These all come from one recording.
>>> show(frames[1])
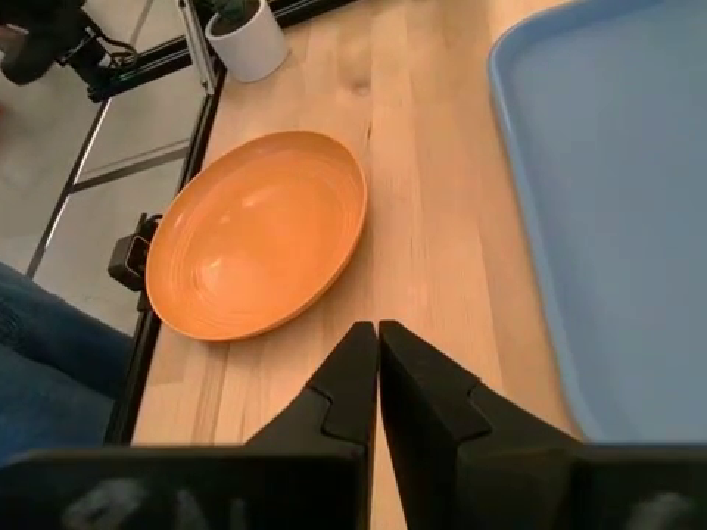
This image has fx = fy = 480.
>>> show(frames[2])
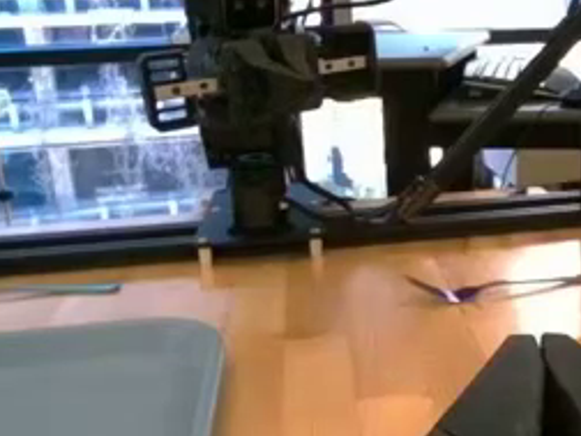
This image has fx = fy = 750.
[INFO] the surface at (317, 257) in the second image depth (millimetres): 762
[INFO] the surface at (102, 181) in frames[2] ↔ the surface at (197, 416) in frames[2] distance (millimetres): 3201
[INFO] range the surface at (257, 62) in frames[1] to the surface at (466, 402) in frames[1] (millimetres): 683
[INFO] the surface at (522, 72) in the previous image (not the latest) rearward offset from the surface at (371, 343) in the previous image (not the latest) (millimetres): 391
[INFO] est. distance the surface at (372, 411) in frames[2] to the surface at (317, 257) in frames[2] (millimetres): 312
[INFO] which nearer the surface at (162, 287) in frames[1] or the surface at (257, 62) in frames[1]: surface at (162, 287) in frames[1]
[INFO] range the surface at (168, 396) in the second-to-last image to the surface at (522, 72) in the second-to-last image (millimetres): 470
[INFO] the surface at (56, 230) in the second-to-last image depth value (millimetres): 2483
